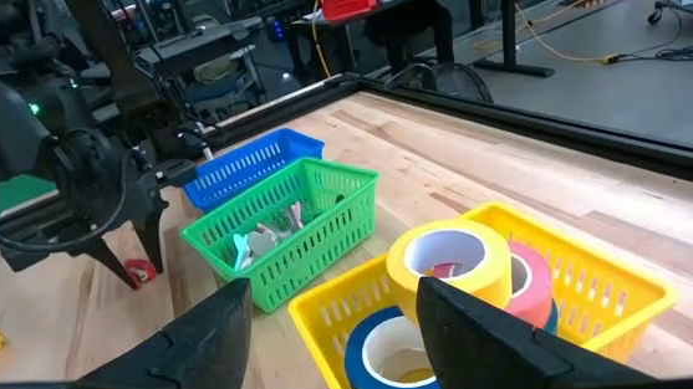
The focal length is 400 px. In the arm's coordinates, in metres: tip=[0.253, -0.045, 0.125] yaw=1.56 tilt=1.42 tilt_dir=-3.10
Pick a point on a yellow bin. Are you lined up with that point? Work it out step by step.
Yellow bin: at (594, 292)
Spot straight below the gripper: below the picture
Error right in the picture ≈ 0.113 m
Error up in the picture ≈ 0.077 m
Picture right, in the arm's axes = (cos(yaw), sin(yaw)) = (cos(1.56), sin(1.56)) = (0.011, 1.000)
Picture up, in the arm's axes = (-sin(yaw), cos(yaw)) = (-1.000, 0.011)
Move = error right × picture right + error up × picture up = 0.113 × (0.011, 1.000) + 0.077 × (-1.000, 0.011) = (-0.076, 0.114) m
New position = tip + move = (0.253, -0.045) + (-0.076, 0.114) = (0.177, 0.069) m
Length of the move = √((-0.076)² + 0.114²) = 0.137 m
Lined up (within 0.02 m)? 0.137 ≥ 0.02, so no
